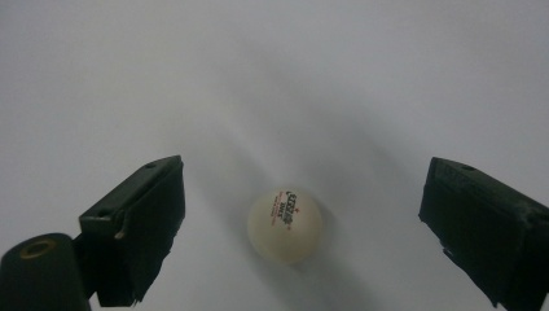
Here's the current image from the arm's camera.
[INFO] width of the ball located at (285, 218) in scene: 0.037 m.
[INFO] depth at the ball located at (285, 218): 0.134 m.
